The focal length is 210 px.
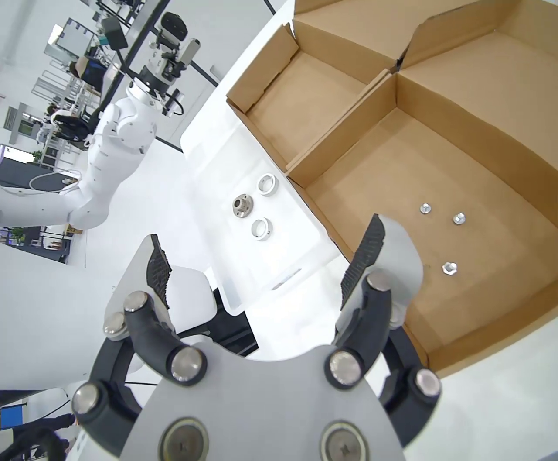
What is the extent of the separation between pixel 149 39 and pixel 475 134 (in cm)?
98.1

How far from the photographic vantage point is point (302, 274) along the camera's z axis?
36.2 cm

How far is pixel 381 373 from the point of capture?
26.5 cm

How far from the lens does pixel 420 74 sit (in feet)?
0.86

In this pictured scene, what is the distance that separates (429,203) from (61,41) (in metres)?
6.13

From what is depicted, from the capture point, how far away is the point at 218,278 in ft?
1.17

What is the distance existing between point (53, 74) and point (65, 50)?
0.53 meters

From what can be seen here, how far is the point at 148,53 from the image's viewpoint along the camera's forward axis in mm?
734

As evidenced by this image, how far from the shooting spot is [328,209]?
362 mm

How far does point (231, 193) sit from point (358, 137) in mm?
312

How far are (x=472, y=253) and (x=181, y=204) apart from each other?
6.952 ft

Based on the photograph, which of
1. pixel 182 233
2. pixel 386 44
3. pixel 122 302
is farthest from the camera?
pixel 182 233

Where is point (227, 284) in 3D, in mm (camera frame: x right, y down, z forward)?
(-71, 105, 357)

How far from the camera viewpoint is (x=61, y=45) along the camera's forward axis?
137.44 inches

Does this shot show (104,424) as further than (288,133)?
No

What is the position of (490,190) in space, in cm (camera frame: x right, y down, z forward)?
(27.6, -4.0, 23.8)

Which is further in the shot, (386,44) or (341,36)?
(341,36)

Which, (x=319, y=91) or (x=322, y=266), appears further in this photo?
(x=319, y=91)

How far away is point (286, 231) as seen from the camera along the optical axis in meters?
0.41

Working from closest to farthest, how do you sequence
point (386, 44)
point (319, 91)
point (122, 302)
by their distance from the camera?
point (122, 302)
point (386, 44)
point (319, 91)

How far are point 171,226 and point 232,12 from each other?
1745 millimetres

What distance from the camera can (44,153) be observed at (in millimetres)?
3806

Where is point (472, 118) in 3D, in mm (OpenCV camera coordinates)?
(233, -118, 218)
